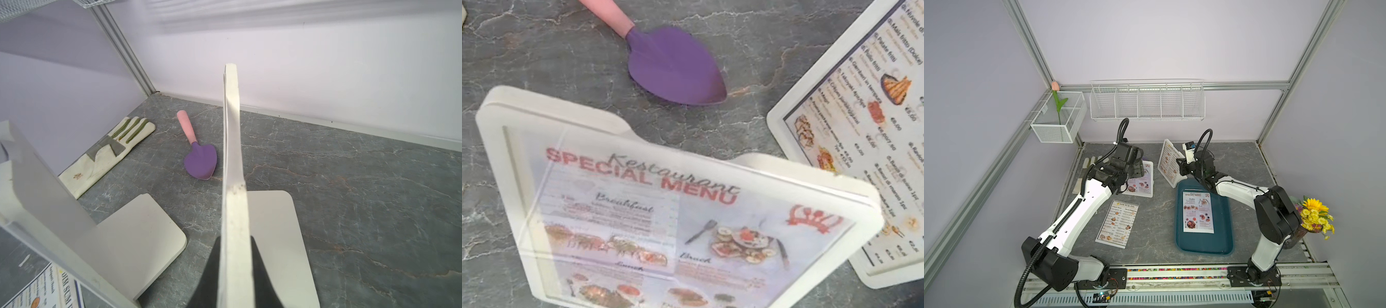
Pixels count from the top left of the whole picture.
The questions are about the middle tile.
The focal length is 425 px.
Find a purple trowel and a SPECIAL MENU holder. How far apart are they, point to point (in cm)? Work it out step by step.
Purple trowel: at (664, 64), depth ~ 40.9 cm
SPECIAL MENU holder: at (678, 228), depth ~ 20.8 cm
Difference across the image ~ 11.5 cm
Depth difference = 40.9 - 20.8 = 20.1 cm
Straight-line distance = sqrt(difference across the image**2 + depth difference**2) = sqrt(11.5**2 + 20.1**2) = 23.2 cm
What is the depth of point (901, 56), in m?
0.28
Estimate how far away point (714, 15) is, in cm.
44.1
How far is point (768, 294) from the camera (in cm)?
24.5
